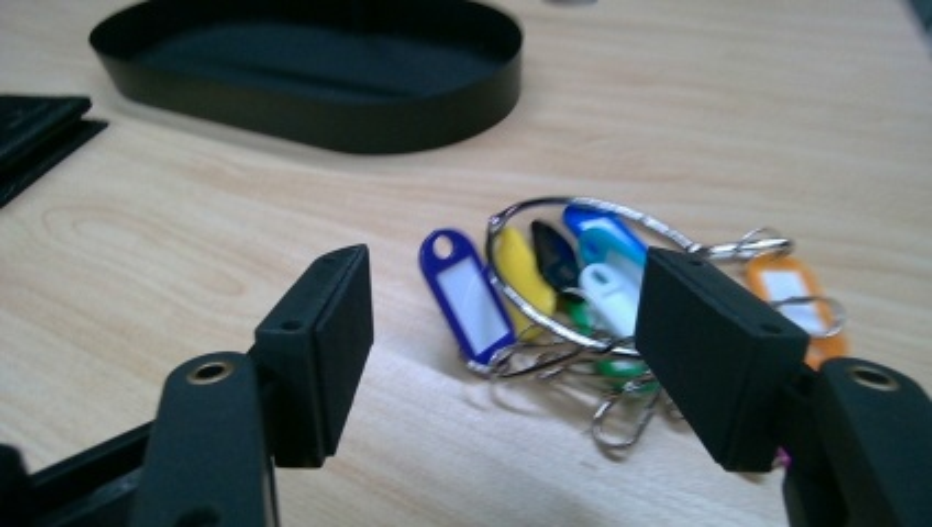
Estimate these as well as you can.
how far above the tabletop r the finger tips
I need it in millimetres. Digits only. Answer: 49
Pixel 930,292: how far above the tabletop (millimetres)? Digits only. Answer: 0
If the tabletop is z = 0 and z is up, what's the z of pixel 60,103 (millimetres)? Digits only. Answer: 16
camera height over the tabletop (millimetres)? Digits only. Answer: 134
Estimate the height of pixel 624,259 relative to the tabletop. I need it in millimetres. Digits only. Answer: 15
